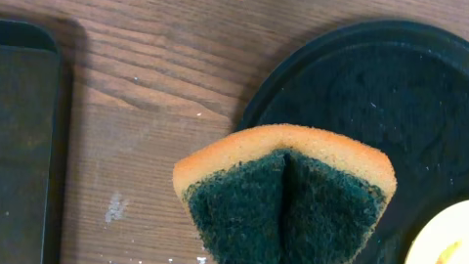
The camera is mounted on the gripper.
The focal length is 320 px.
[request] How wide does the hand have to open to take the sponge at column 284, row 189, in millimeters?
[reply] Roughly 39 mm
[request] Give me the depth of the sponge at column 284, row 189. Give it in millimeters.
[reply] Roughly 70 mm
